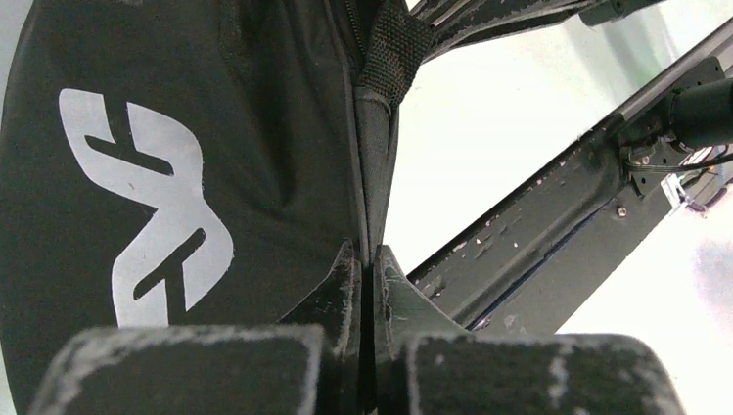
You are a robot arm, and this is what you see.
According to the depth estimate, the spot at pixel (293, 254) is 20.1 centimeters from the camera.
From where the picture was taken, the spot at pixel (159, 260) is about 21.7 centimeters away.
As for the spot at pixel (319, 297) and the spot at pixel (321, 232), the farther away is the spot at pixel (321, 232).
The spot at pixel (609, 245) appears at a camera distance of 39.3 centimeters.
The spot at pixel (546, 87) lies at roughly 37.6 centimeters from the camera.
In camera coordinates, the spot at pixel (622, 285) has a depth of 40.1 centimeters.
